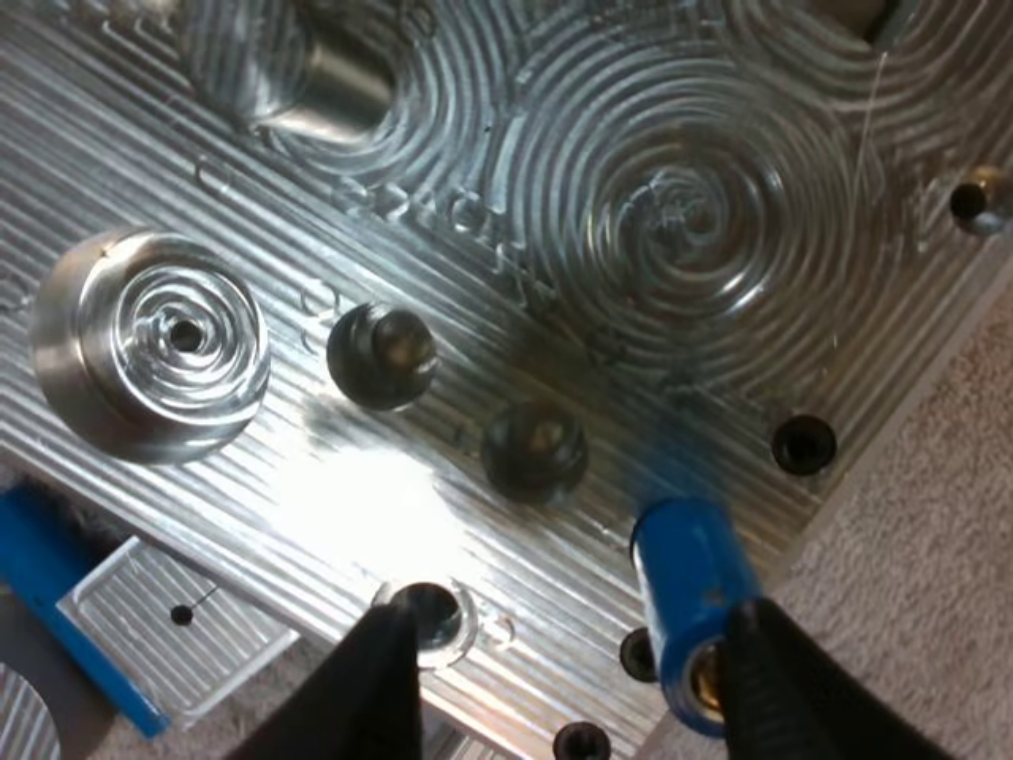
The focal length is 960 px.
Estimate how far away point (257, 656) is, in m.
0.21
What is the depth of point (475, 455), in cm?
16.6
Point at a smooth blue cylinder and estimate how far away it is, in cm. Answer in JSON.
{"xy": [694, 570], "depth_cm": 14.0}
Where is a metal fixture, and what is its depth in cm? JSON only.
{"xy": [149, 336], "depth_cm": 16.9}
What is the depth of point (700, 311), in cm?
16.0
